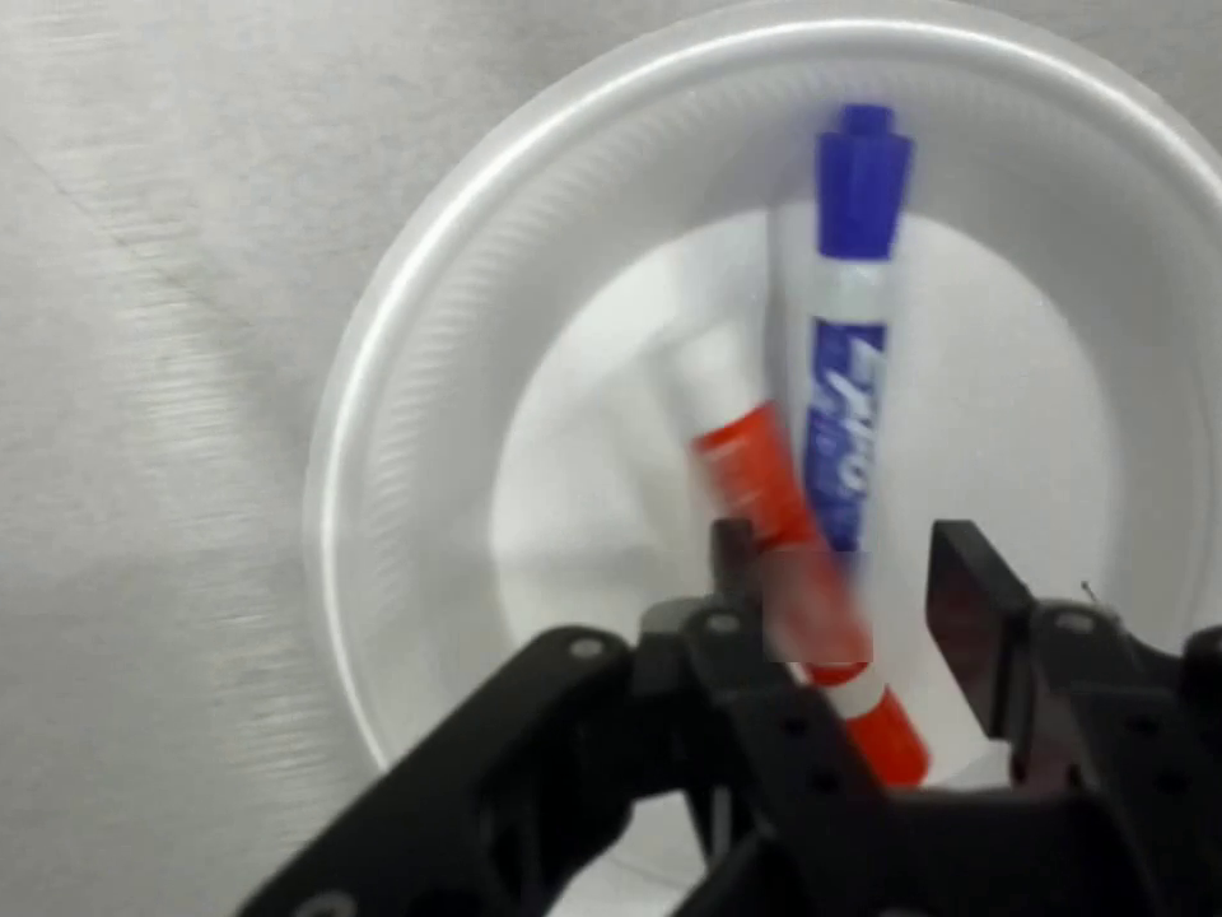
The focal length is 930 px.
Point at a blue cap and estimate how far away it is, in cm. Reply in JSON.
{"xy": [863, 154], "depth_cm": 17.1}
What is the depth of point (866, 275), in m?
0.18
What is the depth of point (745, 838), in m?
0.09
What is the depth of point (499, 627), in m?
0.22
